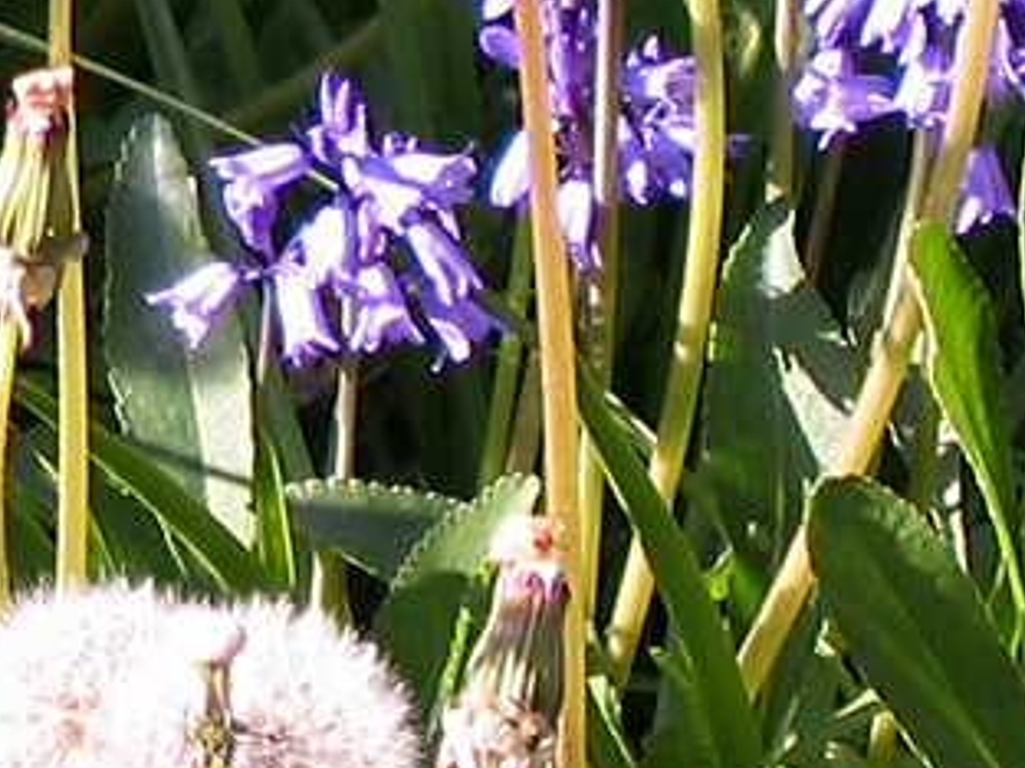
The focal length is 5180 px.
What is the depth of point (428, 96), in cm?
82.8
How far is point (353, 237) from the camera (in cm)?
73.2
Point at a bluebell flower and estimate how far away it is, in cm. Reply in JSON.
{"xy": [343, 241], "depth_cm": 73.1}
